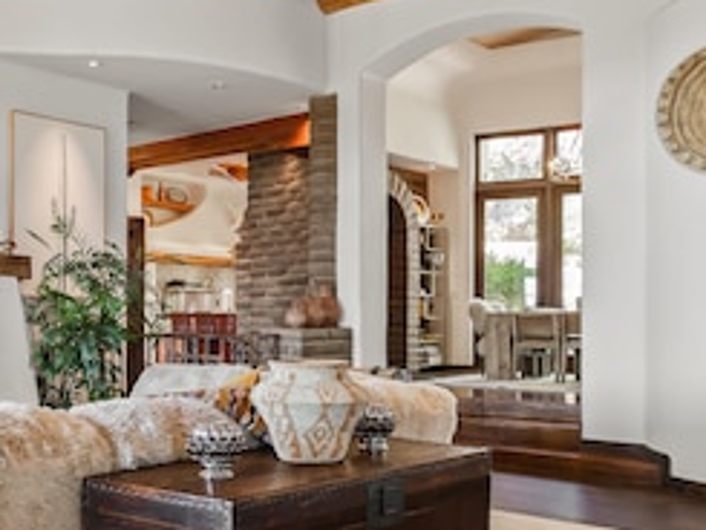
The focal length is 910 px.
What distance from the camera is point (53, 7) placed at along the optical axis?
6117 mm

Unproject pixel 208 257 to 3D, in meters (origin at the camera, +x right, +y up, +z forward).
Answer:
(-2.05, 0.10, 12.72)

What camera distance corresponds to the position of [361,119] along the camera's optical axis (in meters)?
7.47

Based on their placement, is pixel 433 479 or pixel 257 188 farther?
pixel 257 188

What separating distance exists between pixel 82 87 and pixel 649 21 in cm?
390

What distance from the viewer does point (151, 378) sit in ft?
17.8

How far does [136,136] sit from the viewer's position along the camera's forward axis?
901 centimetres

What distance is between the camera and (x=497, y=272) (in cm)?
1137

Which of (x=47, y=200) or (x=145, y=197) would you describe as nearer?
(x=47, y=200)

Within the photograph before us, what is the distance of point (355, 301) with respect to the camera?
7.36 metres

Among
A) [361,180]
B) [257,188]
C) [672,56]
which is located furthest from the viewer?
[257,188]

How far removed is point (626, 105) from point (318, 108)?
245 centimetres

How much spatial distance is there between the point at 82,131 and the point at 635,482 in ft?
14.9

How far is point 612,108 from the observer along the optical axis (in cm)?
617

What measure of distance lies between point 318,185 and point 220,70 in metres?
1.32

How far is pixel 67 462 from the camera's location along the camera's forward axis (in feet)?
7.76

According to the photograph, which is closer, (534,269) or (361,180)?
(361,180)

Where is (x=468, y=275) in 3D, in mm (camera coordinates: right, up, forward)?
(1274, -136, 11306)

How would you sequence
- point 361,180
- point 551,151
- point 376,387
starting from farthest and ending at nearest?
point 551,151 > point 361,180 > point 376,387

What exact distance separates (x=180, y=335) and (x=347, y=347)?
160 cm

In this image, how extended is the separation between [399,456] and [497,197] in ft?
28.4

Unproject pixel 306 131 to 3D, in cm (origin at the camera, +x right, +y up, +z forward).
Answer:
(-45, 118, 825)

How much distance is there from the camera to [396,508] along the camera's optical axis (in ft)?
8.73
